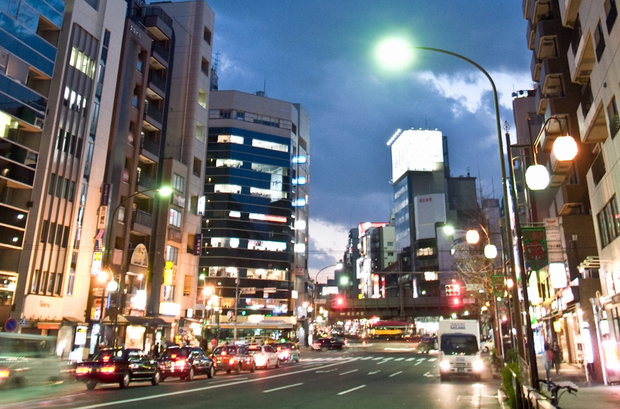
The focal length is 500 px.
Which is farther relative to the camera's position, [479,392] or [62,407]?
[479,392]

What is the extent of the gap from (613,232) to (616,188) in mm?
2863

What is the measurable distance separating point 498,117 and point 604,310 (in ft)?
47.0

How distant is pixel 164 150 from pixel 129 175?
1089 centimetres

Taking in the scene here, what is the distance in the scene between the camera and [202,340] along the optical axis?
53.9 m

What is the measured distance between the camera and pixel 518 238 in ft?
45.1

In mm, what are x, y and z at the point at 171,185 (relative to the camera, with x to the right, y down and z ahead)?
(-14191, -1992, 50664)

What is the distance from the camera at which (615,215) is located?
2226cm

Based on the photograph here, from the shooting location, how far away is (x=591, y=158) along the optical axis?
29661mm

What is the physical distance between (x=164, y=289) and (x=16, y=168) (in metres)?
19.2

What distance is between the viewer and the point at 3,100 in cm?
3222

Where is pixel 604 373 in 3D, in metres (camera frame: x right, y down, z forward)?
(13.15, 7.52, 22.14)

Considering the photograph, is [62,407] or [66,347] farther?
[66,347]

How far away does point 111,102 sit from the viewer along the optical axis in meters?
41.3

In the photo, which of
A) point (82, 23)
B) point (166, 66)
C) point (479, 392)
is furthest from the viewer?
point (166, 66)

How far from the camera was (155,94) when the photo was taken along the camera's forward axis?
162 feet

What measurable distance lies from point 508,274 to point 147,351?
3210 cm

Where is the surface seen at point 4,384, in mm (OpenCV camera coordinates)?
(-10421, 6138, 16713)

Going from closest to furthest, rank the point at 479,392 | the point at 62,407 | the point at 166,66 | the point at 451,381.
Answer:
the point at 62,407 < the point at 479,392 < the point at 451,381 < the point at 166,66

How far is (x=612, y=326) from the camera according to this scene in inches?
929

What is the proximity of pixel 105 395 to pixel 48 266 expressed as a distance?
20.1 metres

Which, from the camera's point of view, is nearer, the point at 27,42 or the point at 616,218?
the point at 616,218

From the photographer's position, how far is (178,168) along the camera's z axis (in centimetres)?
5231
